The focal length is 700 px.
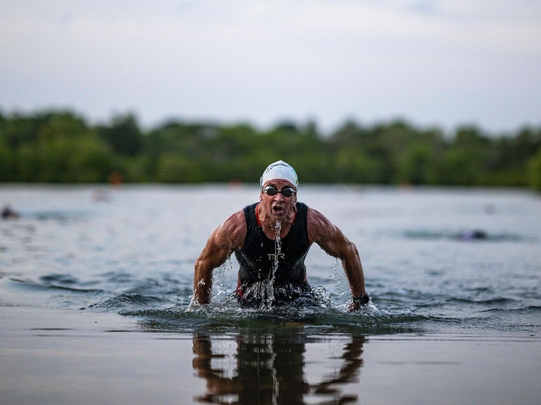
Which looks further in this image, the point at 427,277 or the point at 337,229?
the point at 427,277

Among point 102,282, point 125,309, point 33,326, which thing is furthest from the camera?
point 102,282

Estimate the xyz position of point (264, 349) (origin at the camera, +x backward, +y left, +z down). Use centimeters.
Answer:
(-569, 5, 119)

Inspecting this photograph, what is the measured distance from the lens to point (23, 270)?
35.7ft

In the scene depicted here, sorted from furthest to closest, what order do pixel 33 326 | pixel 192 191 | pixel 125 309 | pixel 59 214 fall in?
1. pixel 192 191
2. pixel 59 214
3. pixel 125 309
4. pixel 33 326

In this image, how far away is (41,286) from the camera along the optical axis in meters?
9.37

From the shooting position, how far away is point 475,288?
10.5 m

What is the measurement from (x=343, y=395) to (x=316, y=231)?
2988 millimetres

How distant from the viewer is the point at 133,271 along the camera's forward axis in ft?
38.3

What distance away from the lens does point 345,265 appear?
7.35m

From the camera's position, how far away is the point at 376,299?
948cm

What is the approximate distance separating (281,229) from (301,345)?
1570mm

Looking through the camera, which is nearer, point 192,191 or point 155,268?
point 155,268

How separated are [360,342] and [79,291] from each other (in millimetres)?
4576

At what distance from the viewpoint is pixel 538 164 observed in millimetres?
76925

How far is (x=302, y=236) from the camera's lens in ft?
23.6

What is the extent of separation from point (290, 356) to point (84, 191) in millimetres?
49990

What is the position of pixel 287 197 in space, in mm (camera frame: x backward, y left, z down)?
(-6897, -169, -47)

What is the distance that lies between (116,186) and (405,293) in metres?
67.0

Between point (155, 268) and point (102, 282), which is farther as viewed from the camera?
point (155, 268)

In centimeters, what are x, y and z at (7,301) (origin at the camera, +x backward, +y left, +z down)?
(-818, 305, 115)

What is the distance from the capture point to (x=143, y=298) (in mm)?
9050

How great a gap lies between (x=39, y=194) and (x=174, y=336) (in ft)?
131
